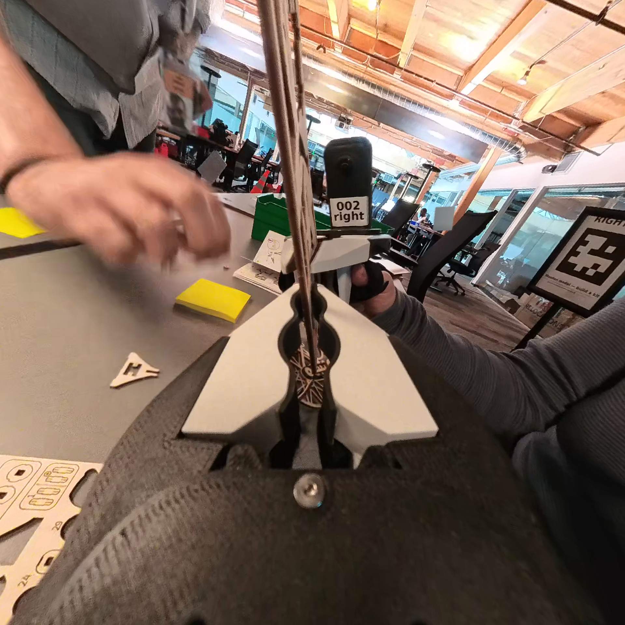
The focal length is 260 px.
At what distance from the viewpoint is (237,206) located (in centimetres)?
90.5

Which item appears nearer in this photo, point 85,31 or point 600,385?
point 600,385

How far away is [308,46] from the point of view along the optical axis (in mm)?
4951

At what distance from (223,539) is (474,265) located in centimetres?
542.1

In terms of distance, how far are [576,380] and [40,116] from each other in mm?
619

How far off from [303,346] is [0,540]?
8.97 inches

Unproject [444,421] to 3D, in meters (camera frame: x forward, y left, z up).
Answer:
(0.067, -0.034, -0.028)

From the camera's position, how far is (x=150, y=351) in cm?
24.8

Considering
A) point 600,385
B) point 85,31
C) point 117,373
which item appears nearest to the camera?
point 117,373

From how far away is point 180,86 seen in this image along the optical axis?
0.66 m

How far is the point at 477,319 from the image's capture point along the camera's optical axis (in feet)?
12.46

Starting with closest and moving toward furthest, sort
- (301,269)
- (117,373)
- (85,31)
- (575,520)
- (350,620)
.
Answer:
1. (350,620)
2. (301,269)
3. (117,373)
4. (575,520)
5. (85,31)

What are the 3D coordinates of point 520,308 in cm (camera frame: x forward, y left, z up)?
(479.4, -380.6, 7.4)

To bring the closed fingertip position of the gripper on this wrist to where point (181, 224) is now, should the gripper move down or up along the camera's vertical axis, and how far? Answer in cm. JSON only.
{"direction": "up", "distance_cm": 5.8}

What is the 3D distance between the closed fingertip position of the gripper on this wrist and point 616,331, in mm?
359

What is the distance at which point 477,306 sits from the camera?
455.5 centimetres

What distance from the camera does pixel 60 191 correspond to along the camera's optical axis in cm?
19.9

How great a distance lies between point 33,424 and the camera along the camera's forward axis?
6.46 inches

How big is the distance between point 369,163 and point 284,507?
269 millimetres

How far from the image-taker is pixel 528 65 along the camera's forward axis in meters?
4.03

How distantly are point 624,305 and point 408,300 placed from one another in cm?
23.7

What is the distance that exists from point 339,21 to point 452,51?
1.97 meters

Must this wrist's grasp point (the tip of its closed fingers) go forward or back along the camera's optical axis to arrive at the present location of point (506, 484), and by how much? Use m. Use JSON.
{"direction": "back", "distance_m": 0.097}

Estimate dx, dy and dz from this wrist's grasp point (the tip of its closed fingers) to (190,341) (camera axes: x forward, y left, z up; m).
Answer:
(0.127, 0.130, -0.046)

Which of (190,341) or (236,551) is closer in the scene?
(236,551)

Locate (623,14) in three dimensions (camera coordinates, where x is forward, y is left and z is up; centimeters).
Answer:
(274.5, -326.0, 311.7)

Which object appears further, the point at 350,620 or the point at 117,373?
the point at 117,373
